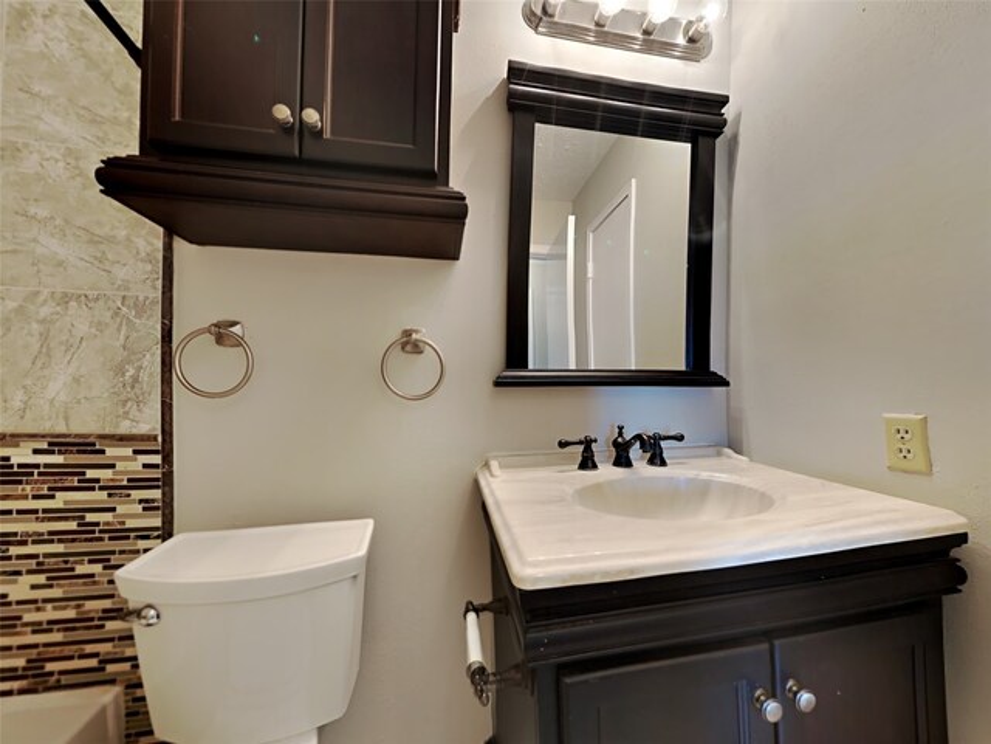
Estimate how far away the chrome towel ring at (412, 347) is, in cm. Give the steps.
Edge pixels: (412, 328), (412, 402)
Actual size ~ 18.0 cm
Size in the image = 402 - 328 = 74 px
Focal length ~ 380 px
Depth = focal length * actual size / size in the image = 380 * 18.0 / 74 = 92.4 cm
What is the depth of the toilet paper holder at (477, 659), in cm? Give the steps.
Edge pixels: (469, 601), (496, 689)
Actual size ~ 13.9 cm
Size in the image = sqrt((496 - 469)**2 + (689 - 601)**2) = 92 px
Depth = focal length * actual size / size in the image = 380 * 13.9 / 92 = 57.4 cm
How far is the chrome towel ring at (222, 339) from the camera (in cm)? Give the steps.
Edge pixels: (172, 359), (254, 359)
Actual size ~ 18.1 cm
Size in the image = 254 - 172 = 82 px
Depth = focal length * actual size / size in the image = 380 * 18.1 / 82 = 83.9 cm
